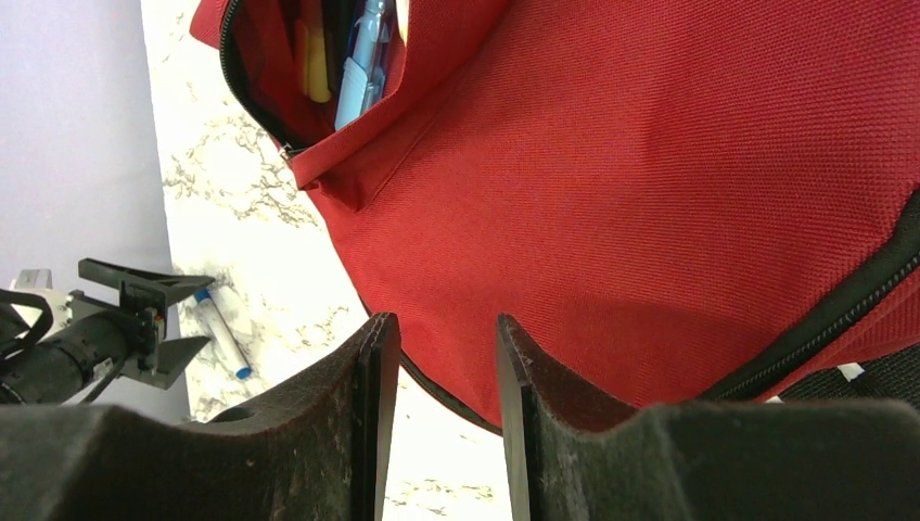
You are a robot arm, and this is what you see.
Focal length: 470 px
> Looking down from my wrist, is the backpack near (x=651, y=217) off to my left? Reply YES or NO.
NO
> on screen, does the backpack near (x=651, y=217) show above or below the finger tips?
above
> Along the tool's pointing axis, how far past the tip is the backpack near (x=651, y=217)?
0.042 meters
